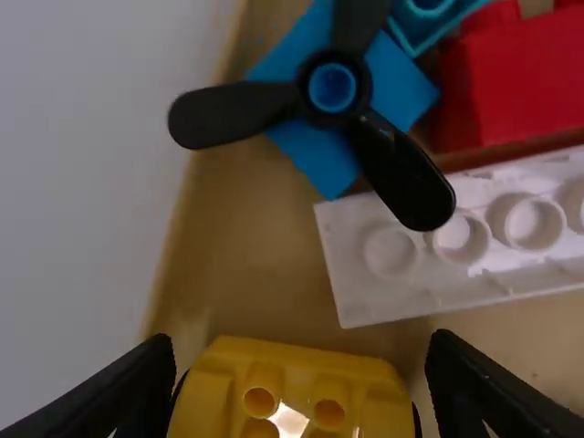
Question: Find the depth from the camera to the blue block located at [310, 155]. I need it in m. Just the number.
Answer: 0.078

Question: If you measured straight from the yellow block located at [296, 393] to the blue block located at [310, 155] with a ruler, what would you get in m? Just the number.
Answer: 0.055

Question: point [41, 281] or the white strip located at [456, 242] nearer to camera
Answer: white strip located at [456, 242]

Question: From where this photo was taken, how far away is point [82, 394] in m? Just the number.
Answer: 0.062

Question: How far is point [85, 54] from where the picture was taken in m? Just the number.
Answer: 0.099

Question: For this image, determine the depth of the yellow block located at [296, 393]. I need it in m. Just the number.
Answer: 0.084

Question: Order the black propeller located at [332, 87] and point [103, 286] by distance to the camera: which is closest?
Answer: black propeller located at [332, 87]

